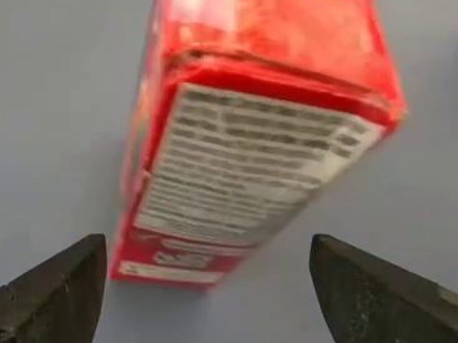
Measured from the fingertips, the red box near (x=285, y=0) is 6.6 centimeters away.
